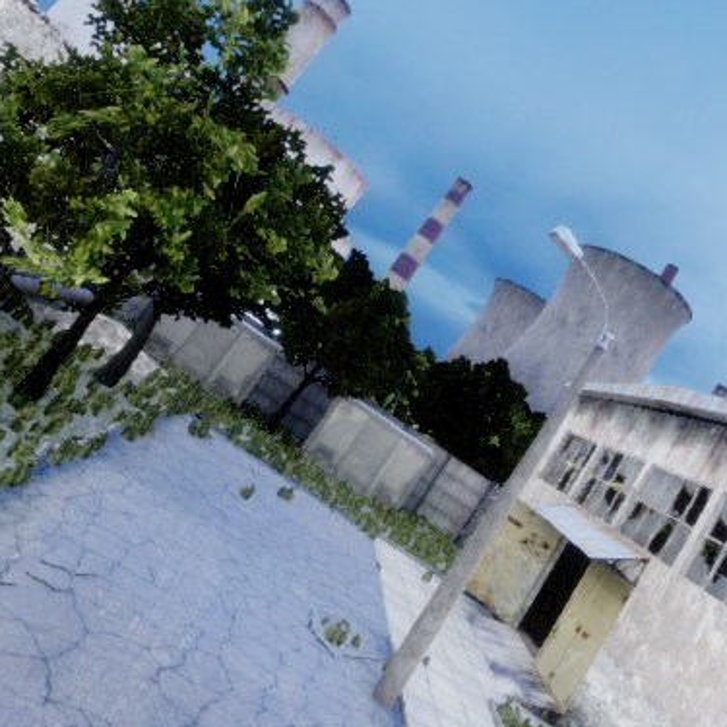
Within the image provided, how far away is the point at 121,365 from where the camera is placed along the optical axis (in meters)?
21.9

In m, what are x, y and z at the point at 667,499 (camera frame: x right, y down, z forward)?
(15.38, 6.75, 30.27)

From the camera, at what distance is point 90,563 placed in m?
11.9

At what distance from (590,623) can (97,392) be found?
16517 mm

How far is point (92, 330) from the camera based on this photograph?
2522 centimetres

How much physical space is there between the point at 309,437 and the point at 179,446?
35.4 feet

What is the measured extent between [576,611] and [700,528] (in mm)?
5373

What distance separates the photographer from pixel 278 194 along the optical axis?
15823 millimetres

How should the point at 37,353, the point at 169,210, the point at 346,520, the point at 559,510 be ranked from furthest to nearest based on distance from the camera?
the point at 346,520
the point at 559,510
the point at 37,353
the point at 169,210

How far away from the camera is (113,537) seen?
13171 millimetres

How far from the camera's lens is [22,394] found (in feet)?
52.2

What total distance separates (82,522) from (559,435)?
866 inches

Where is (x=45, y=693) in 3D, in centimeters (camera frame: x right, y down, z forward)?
(-365, 382, 878)

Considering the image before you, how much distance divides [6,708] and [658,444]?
19.1 m

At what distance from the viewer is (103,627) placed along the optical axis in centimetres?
1057

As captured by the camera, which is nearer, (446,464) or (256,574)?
(256,574)

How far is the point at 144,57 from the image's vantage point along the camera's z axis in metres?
11.5

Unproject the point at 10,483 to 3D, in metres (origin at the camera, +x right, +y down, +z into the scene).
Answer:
(-6.03, 1.97, 12.51)

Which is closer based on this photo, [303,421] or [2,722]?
[2,722]

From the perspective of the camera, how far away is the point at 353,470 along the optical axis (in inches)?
1209

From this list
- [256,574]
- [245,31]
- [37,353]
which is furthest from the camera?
[37,353]

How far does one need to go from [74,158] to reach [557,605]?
92.3 ft

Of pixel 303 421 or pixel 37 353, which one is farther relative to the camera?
pixel 303 421
